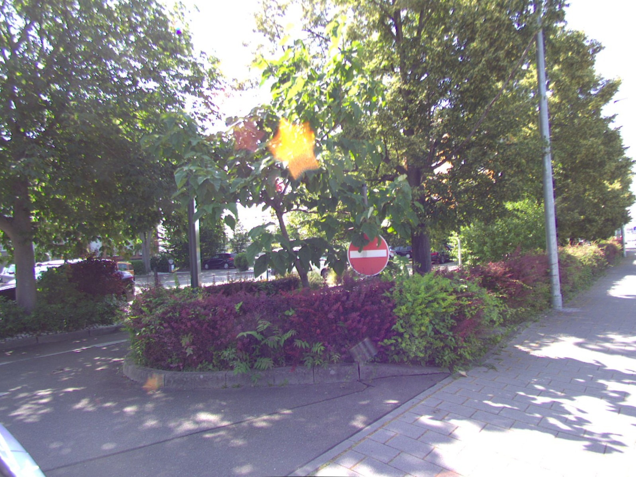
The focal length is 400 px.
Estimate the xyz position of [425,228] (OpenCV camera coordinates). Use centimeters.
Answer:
(216, -20, 803)

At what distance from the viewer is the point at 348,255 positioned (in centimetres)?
502

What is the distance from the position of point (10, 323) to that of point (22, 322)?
236mm

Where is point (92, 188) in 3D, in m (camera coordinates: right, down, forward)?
(-5.30, -1.15, 9.23)

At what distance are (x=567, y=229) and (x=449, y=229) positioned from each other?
8.14 metres

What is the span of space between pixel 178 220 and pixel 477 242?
9.93 m

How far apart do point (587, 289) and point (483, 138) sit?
4.63 m

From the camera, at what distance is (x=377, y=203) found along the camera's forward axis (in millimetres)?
5843

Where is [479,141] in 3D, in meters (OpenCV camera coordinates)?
(3.12, -1.82, 7.73)

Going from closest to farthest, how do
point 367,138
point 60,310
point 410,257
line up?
point 410,257 < point 367,138 < point 60,310

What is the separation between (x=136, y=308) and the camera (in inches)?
577

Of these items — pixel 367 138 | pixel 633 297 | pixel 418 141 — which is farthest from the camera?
pixel 633 297

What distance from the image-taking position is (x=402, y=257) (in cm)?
557

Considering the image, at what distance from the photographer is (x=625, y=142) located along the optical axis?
650 inches

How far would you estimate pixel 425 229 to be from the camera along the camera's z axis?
8084 mm

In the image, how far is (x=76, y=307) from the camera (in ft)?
31.7

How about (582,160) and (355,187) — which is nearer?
(355,187)

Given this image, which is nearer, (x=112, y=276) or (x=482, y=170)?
(x=482, y=170)

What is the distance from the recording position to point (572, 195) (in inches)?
661

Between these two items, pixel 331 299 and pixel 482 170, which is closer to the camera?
pixel 482 170

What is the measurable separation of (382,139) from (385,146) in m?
0.14

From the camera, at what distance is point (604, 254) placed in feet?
43.1

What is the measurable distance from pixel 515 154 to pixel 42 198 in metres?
11.0
